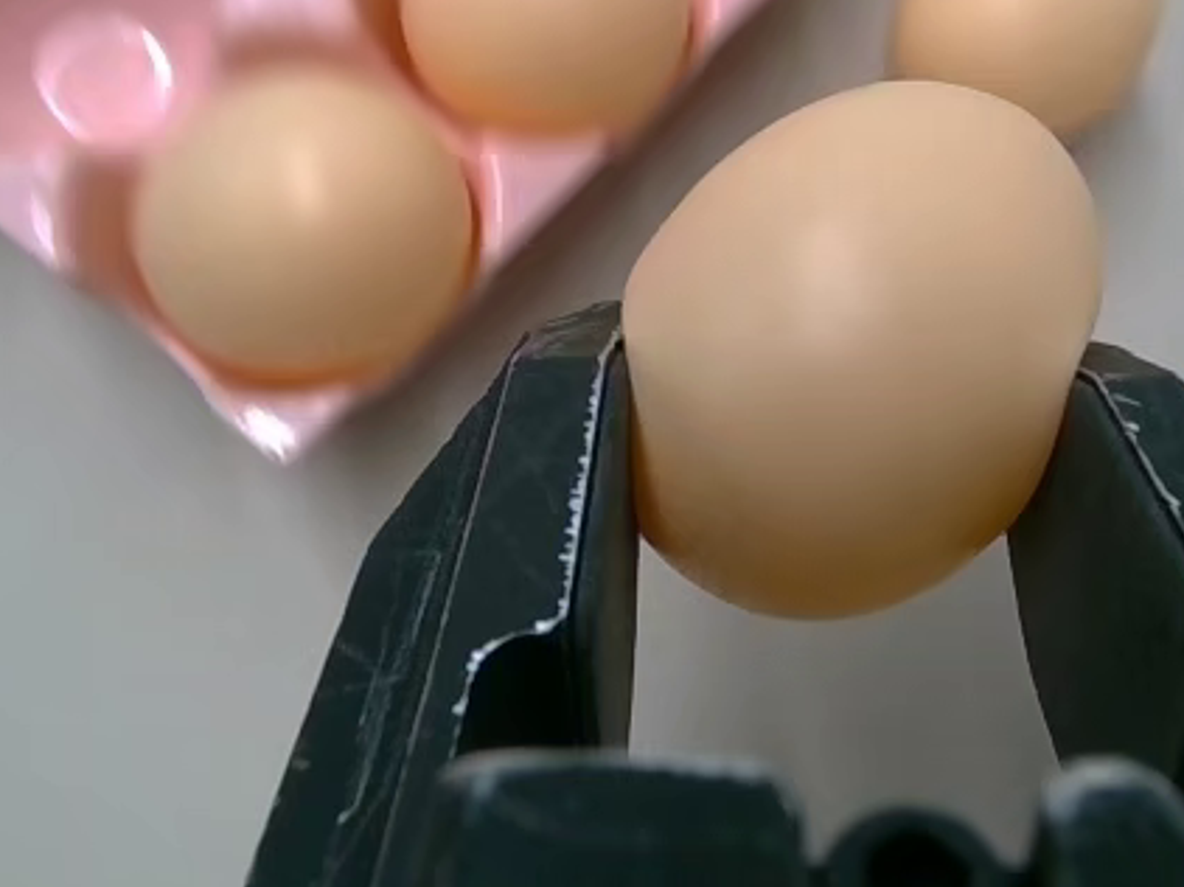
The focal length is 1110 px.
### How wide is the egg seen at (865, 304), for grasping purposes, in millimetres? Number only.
35

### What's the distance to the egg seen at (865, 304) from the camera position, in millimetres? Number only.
79

